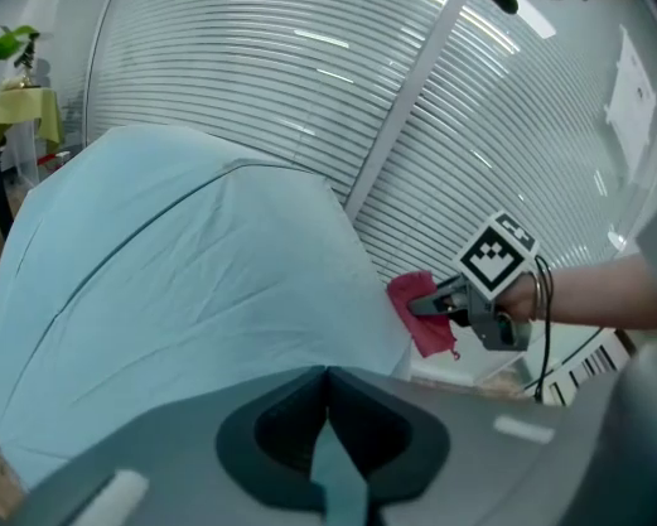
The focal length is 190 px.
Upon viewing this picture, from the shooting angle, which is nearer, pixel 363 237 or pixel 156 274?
pixel 156 274

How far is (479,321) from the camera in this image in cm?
18.5

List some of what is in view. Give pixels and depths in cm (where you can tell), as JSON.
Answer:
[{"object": "blue fabric", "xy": [336, 486]}, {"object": "umbrella", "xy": [165, 289], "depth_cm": 10.3}, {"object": "cloth", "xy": [418, 315], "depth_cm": 28.6}]

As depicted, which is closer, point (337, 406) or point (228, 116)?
point (337, 406)

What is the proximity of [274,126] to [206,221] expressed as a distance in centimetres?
40.0

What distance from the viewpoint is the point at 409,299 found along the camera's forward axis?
294mm

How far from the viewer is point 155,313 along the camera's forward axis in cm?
9.3

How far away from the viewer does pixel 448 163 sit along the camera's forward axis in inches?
15.89

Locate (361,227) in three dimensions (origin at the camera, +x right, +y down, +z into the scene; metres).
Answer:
(0.089, -0.096, 0.510)

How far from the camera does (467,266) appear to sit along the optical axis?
0.186m

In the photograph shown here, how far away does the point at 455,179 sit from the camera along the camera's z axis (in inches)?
16.53

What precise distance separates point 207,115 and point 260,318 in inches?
22.69

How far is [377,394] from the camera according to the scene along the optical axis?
68mm

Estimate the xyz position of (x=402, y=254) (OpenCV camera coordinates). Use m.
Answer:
(0.218, -0.027, 0.540)

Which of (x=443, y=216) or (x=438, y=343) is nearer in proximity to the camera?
(x=438, y=343)

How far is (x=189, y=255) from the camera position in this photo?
0.394ft

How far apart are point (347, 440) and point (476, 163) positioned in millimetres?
592

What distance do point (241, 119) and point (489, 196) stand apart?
679 mm
